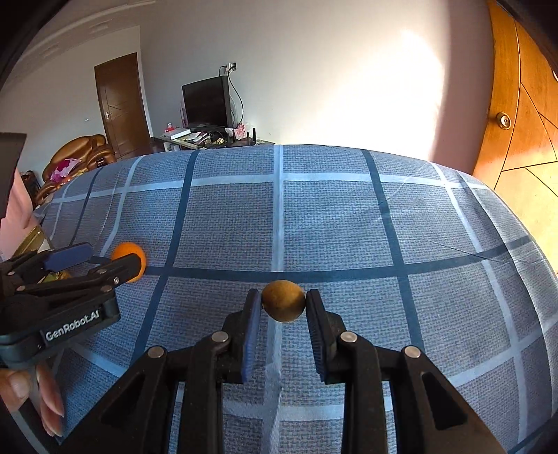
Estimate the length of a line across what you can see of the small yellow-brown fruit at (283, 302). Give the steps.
Actual size ≈ 2.5 cm
Endpoints: (283, 280), (283, 322)
Size in the image = 322 − 280 = 42 px
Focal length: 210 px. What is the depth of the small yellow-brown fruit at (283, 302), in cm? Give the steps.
Depth = focal length × actual size / size in the image = 210 × 2.5 / 42 = 12.5 cm
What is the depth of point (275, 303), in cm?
11.7
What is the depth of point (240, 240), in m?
0.19
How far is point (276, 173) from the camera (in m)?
0.22
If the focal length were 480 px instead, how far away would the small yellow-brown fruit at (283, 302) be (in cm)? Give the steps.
Depth = focal length × actual size / size in the image = 480 × 2.5 / 42 = 28.6 cm
